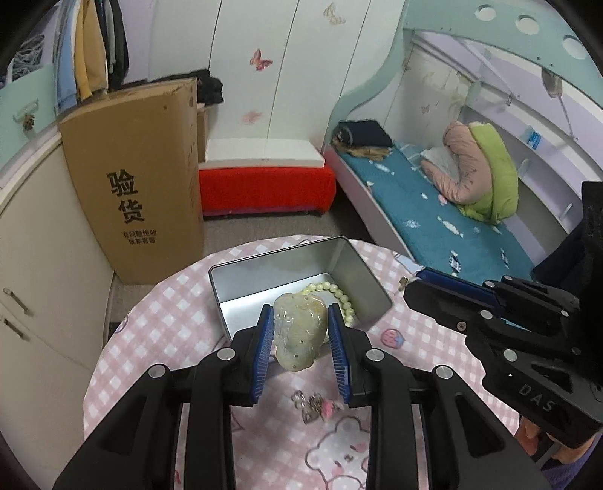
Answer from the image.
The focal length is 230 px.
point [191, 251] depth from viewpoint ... 898 millimeters
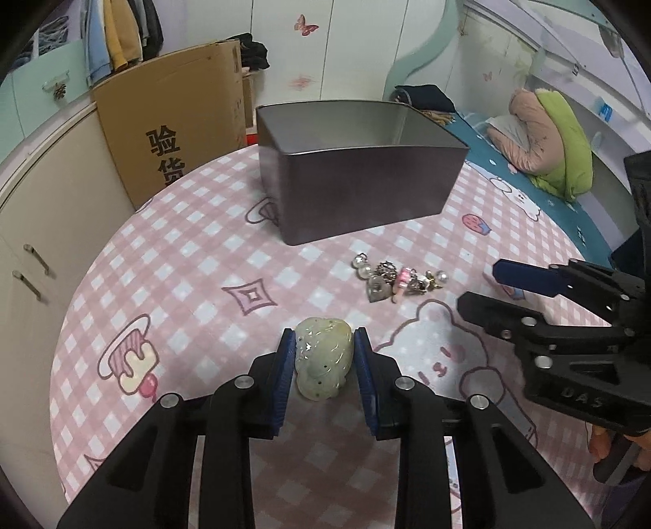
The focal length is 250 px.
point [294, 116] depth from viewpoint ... 178 millimeters
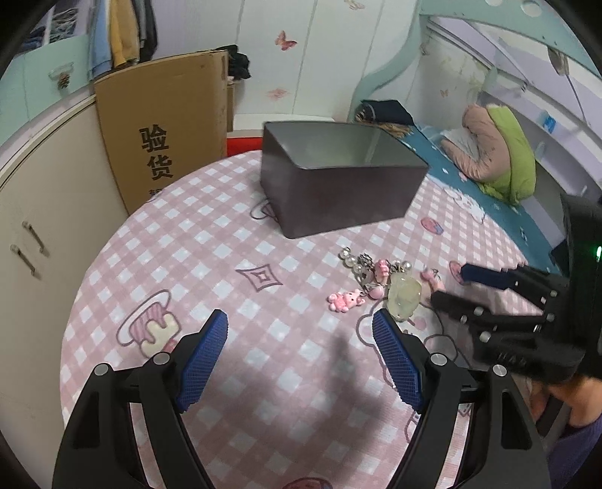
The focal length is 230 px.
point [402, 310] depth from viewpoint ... 158 millimeters
